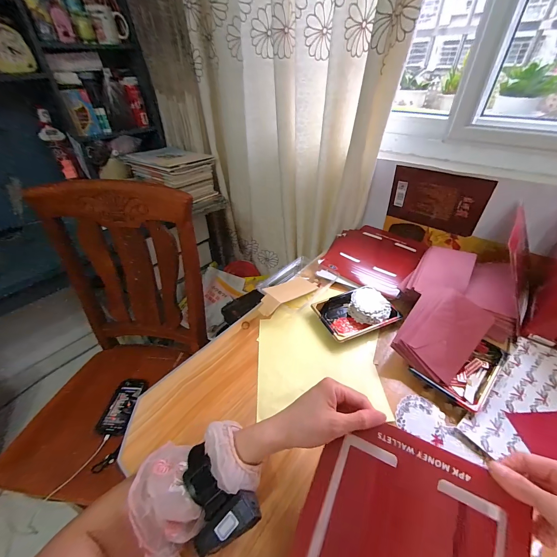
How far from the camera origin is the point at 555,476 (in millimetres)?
243

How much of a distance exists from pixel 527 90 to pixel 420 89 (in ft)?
1.130

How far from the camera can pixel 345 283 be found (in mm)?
654

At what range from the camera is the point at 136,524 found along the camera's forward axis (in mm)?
275

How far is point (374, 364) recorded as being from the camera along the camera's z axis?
0.499 meters

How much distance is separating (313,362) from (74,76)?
1.216 meters

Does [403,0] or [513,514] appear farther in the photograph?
[403,0]

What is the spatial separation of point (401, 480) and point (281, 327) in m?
0.329

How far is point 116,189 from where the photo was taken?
24.81 inches

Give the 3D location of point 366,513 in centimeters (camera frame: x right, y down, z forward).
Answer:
(9.2, 24.6, 28.0)

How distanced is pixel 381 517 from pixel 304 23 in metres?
0.939

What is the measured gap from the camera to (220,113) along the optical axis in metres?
1.002

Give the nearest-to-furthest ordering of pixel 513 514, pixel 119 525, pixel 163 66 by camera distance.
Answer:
1. pixel 513 514
2. pixel 119 525
3. pixel 163 66

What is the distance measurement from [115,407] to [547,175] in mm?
1238

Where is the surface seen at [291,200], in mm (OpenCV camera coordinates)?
(46, -279, 953)

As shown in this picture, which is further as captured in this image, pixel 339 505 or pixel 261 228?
pixel 261 228

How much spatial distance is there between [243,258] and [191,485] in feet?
3.792

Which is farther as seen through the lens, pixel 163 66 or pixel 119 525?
pixel 163 66

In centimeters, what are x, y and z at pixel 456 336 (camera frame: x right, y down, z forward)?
(31.8, 10.4, 47.7)

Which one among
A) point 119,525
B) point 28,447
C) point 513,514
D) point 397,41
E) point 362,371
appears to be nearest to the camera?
point 513,514

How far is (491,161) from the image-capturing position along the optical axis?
663 mm

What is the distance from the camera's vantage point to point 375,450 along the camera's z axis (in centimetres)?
30.2

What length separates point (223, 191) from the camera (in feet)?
3.852
